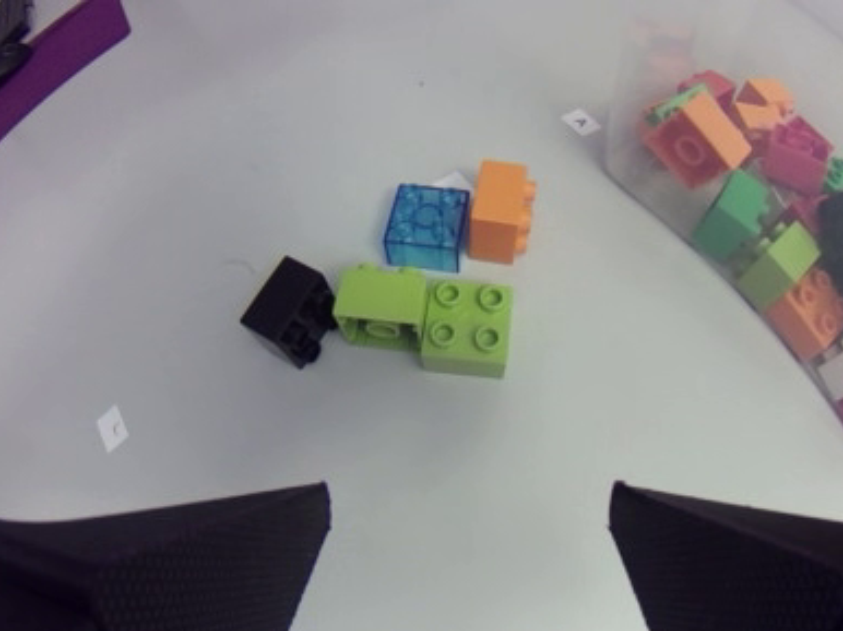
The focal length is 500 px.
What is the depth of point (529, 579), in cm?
17.2
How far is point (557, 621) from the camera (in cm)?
16.6
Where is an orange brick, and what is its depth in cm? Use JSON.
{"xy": [501, 212], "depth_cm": 18.5}
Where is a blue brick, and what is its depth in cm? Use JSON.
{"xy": [424, 225], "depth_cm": 19.7}
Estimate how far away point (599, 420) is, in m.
0.191
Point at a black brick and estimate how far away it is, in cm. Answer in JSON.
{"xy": [287, 311], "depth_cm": 17.1}
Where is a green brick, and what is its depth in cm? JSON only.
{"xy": [437, 322], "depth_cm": 18.1}
